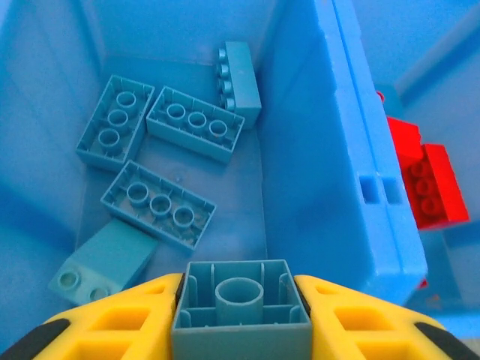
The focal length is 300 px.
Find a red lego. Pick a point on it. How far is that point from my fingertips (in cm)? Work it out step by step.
Where the fingertips would meet: pixel (240, 289), depth ≈ 9.4 cm
Red lego: pixel (437, 204), depth ≈ 22.1 cm
Ahead = object depth - fingertip depth = 22.1 - 9.4 = 12.7 cm
Right of the fingertips ≈ 15.1 cm
Down from the fingertips ≈ -1.7 cm
Straight-line distance = sqrt(ahead^2 + right^2 + down^2) = sqrt(12.7^2 + 15.1^2 + (-1.7)^2) = 19.8 cm
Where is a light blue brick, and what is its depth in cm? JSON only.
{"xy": [114, 134], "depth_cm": 19.3}
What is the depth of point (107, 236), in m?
0.168
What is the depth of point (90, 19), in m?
0.198
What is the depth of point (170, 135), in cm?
20.6
